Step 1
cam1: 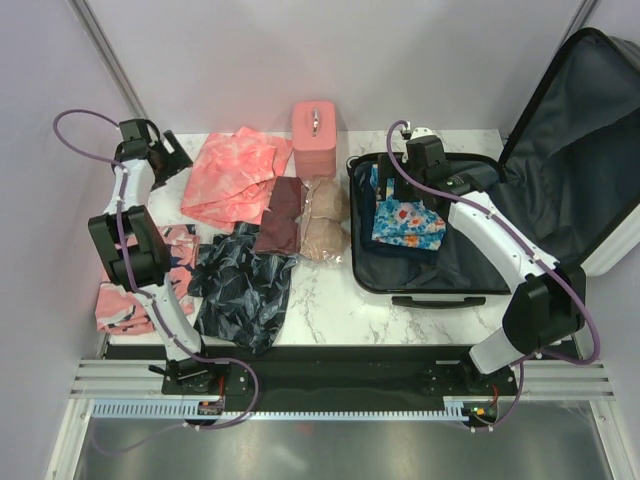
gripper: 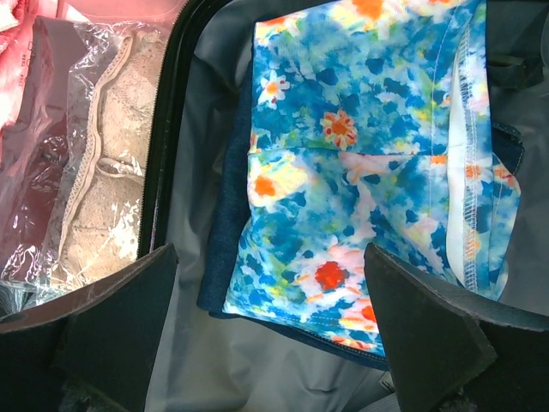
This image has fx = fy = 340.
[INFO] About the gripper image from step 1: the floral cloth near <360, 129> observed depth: 21.7 cm
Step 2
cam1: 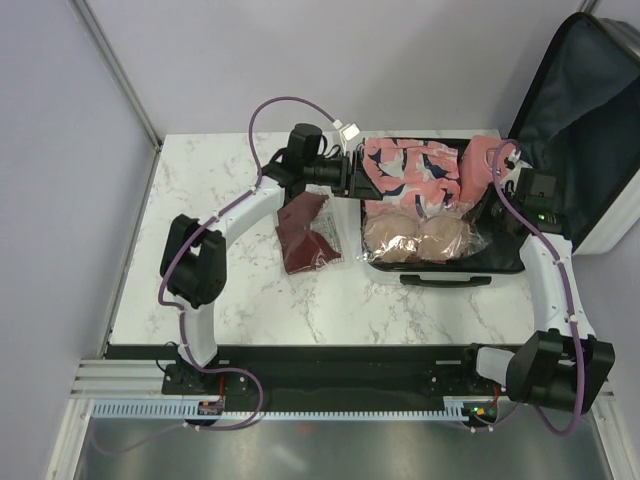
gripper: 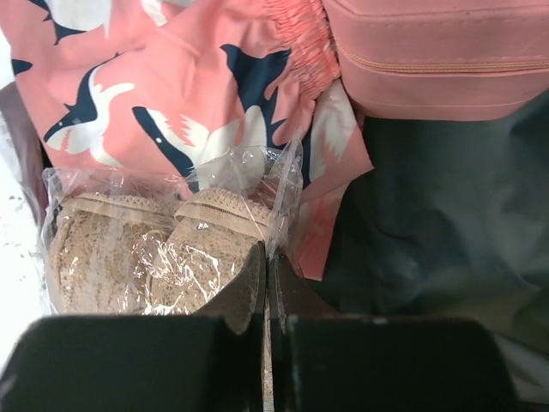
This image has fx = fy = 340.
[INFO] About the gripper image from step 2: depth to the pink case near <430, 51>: 13.3 cm
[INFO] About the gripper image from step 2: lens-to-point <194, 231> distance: 17.8 cm
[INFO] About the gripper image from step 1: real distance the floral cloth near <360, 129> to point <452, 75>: 7.3 cm
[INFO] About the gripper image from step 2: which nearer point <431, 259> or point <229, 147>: Point <229, 147>
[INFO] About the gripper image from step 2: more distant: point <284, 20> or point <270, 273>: Point <284, 20>
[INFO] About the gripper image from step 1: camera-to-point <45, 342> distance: 6.5 cm
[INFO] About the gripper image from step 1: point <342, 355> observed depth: 28.4 cm
